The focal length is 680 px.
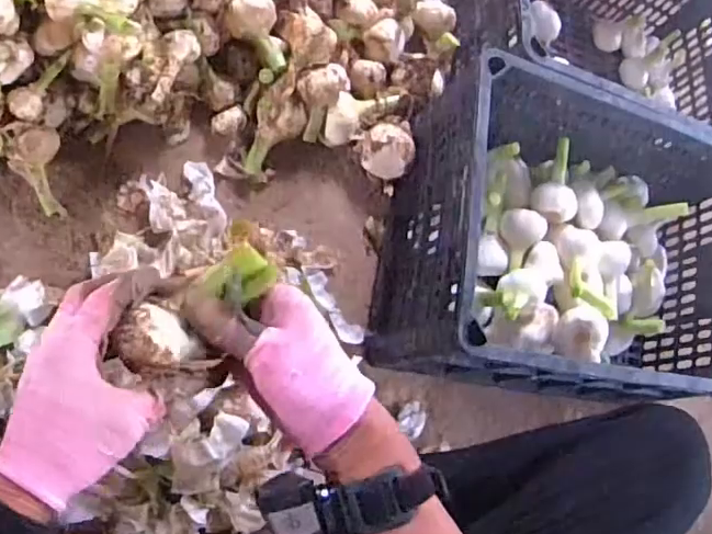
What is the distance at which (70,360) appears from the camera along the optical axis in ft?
1.086

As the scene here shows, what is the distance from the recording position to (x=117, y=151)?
722mm

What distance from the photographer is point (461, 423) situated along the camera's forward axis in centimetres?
81.9

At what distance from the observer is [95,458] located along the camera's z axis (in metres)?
0.326

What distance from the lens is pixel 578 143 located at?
2.640 feet

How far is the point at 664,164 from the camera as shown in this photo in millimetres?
829

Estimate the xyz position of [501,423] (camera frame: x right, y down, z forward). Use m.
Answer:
(0.192, 0.197, 0.827)

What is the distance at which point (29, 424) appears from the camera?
0.318m

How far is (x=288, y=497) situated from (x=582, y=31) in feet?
2.883

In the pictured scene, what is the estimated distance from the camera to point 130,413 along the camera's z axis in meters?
0.342

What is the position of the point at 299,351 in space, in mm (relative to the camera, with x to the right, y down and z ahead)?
(-30, 47, 377)

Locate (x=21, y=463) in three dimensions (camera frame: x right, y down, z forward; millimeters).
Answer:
(-163, 108, 309)

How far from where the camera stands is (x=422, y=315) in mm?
686
